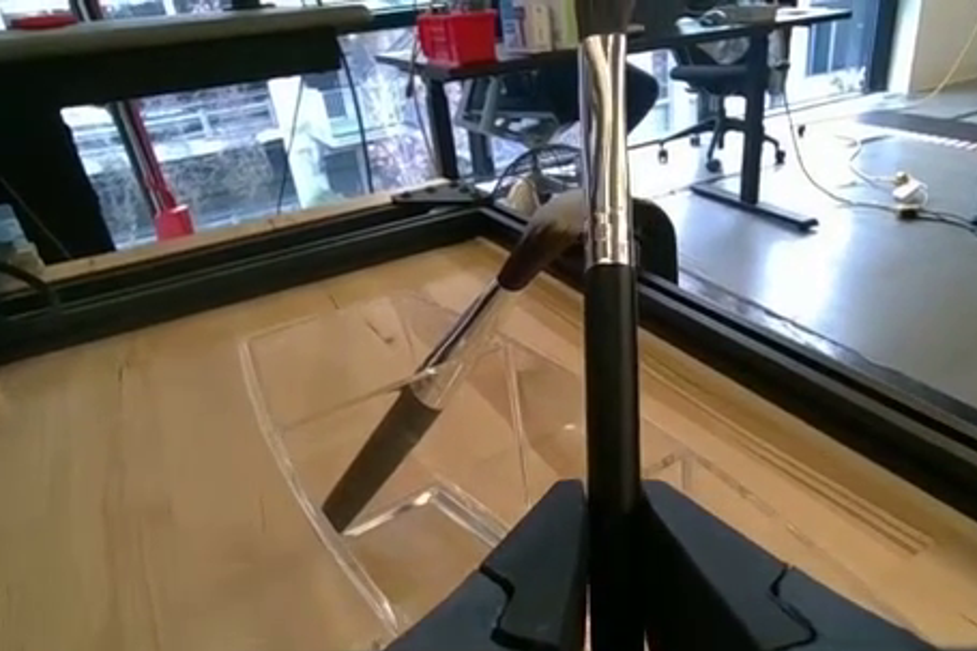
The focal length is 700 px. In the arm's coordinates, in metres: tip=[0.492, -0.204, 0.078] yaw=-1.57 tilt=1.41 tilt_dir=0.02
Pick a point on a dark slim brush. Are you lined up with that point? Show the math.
Dark slim brush: pixel (604, 239)
Going straight down, the gripper lands at: (621, 507)
Gap right in the image ≈ 0.001 m
Gap up in the image ≈ 0.013 m
Image right, in the arm's axes = (cos(yaw), sin(yaw)) = (cos(-1.57), sin(-1.57)) = (0.001, -1.000)
Image up, in the arm's axes = (-sin(yaw), cos(yaw)) = (1.000, 0.001)
Move = gap right · image right + gap up · image up = 0.001 · (0.001, -1.000) + 0.013 · (1.000, 0.001) = (0.013, -0.001) m
New position = tip + move = (0.492, -0.204) + (0.013, -0.001) = (0.505, -0.205) m
Length of the move = √(0.013² + (-0.001)²) = 0.013 m
Lined up (within 0.02 m)? 0.013 < 0.02, so yes
